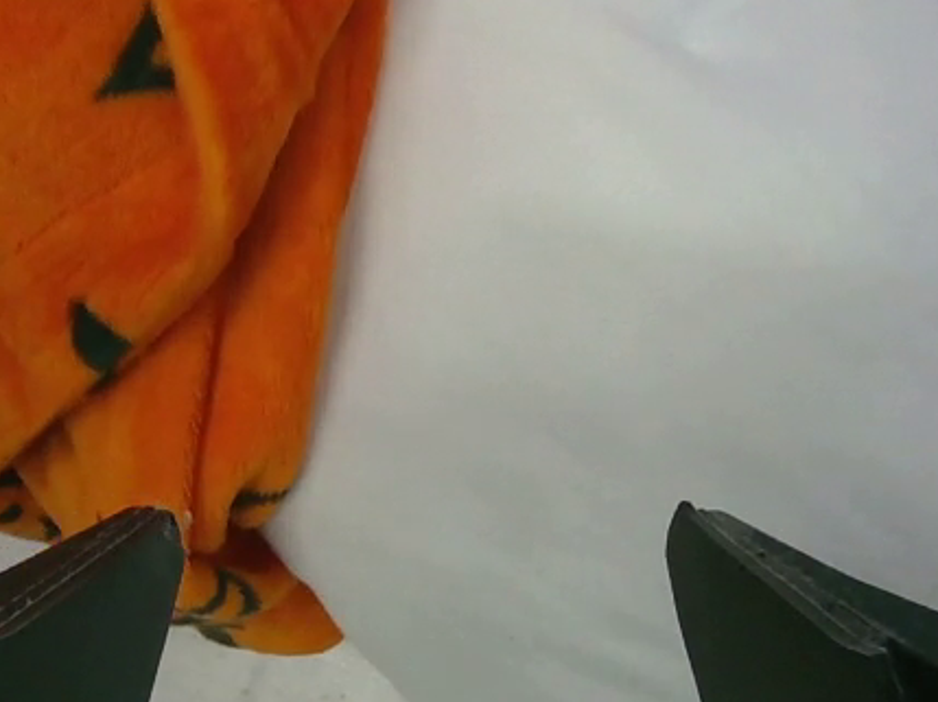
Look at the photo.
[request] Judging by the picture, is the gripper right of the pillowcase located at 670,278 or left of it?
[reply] left
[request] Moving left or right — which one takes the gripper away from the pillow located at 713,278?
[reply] left
